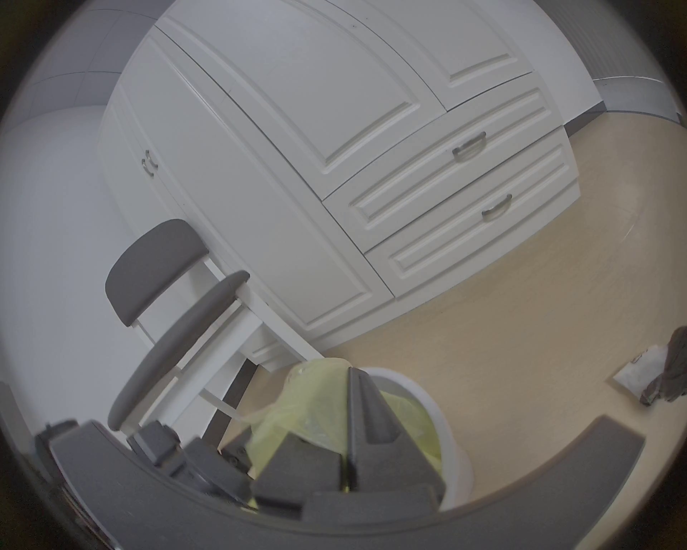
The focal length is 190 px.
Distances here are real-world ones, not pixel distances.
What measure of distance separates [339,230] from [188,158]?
1.838 feet

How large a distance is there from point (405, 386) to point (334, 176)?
0.456 m

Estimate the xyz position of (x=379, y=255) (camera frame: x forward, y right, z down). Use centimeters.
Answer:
(51.6, 10.2, -5.8)

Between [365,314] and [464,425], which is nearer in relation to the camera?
[464,425]

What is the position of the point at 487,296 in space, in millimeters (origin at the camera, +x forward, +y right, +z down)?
(424, 389, 56)

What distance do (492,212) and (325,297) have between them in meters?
0.564

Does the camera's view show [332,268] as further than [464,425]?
Yes

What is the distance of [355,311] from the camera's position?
24.37 inches

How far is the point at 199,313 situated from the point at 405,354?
0.484m

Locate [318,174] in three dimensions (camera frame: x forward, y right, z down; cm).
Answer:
(43.3, -6.2, -25.6)

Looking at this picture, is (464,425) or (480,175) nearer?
(464,425)

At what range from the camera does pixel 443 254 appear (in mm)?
489

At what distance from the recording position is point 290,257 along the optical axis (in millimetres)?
553

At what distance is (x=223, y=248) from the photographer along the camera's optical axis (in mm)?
562

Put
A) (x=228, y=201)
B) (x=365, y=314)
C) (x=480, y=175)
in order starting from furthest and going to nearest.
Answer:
(x=365, y=314) → (x=228, y=201) → (x=480, y=175)

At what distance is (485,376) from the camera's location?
0.935 feet

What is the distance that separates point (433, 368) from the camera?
0.385m

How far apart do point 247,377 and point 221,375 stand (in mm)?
157

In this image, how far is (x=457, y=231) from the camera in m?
0.454

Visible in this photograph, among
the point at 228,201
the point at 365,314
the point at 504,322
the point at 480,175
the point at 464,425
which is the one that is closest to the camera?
the point at 464,425

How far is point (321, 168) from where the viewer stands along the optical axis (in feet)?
1.394

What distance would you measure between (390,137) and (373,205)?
174 mm

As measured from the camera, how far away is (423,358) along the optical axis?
429 mm
